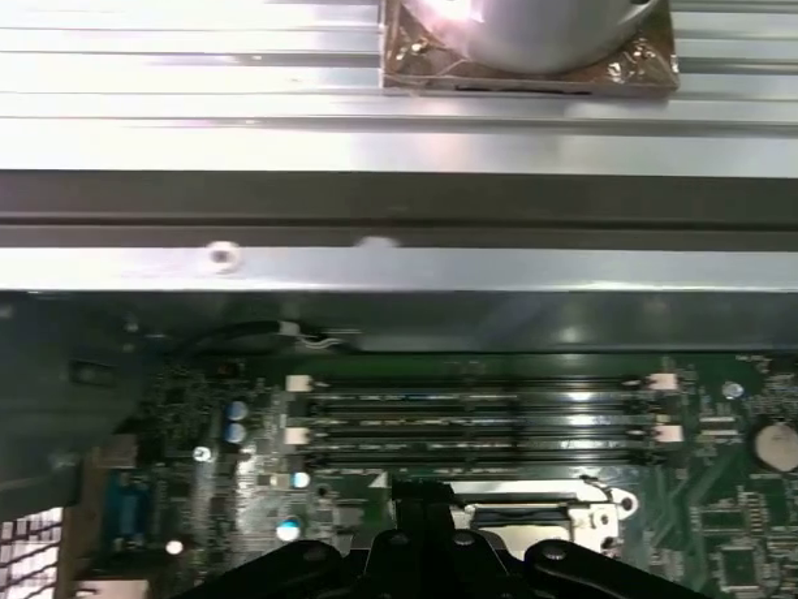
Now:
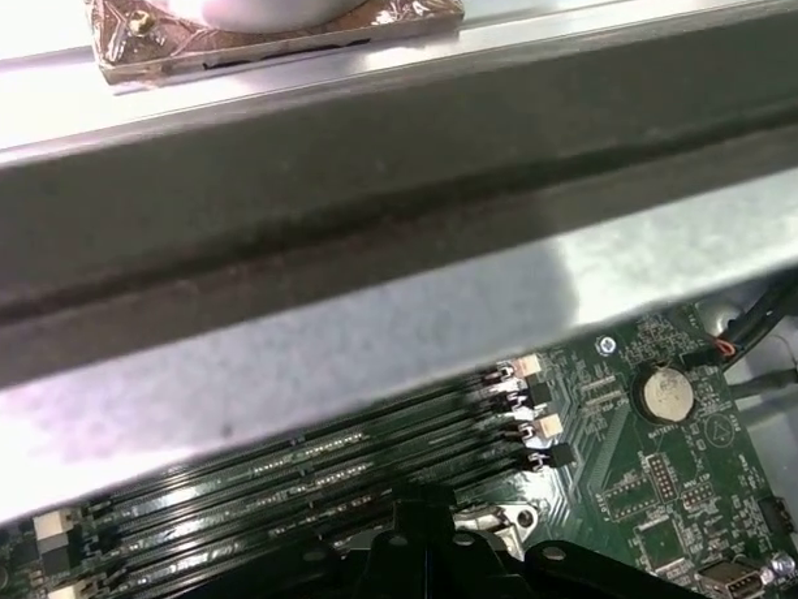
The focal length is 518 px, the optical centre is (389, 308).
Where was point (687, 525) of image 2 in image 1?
[768, 561]
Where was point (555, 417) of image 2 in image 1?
[676, 427]
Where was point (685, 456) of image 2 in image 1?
[781, 504]
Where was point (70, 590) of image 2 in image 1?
[300, 431]
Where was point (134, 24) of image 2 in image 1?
[416, 46]
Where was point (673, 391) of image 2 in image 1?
[785, 445]
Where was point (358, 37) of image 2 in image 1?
[582, 89]
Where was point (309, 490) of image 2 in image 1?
[466, 424]
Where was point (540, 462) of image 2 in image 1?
[654, 461]
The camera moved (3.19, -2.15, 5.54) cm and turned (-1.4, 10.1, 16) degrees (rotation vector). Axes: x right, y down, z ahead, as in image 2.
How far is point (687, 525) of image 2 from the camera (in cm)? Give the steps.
Match in image 1: (768, 561)
Lens distortion: small
Corrected for the turn = (768, 561) rotated by (1.4, -10.1, -16) degrees = (686, 430)
Shift in y = 430 − 525 = -95 px
Pixels from centre = 430 − 308 = 122 px
Depth = (focal length × move down − pixels from centre × move ahead) / shift = (518 × (-2.15) − 122 × 5.54) / (-95) = (-1113.7 − 675.88) / (-95) = -1789.58 / (-95) = 18.8 cm
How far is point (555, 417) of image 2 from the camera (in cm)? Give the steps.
Match in image 1: (676, 427)
Lens distortion: small
Corrected for the turn = (676, 427) rotated by (1.4, -10.1, -16) degrees = (584, 340)
Shift in y = 340 − 417 = -77 px
Pixels from centre = 340 − 308 = 32 px
Depth = (focal length × move down − pixels from centre × move ahead) / shift = (518 × (-2.15) − 32 × 5.54) / (-77) = (-1113.7 − 177.28) / (-77) = -1290.98 / (-77) = 16.8 cm
